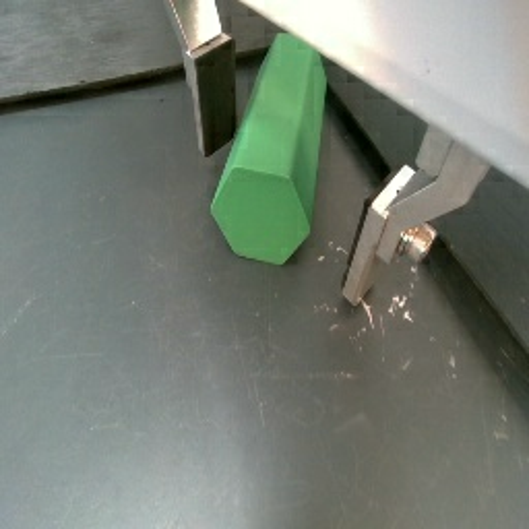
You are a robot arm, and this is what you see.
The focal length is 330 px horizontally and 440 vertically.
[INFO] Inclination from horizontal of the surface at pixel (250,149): 1 deg
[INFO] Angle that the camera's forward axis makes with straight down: 42 deg
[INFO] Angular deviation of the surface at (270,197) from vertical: 3 deg
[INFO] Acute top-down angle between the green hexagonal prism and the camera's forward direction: 16 deg
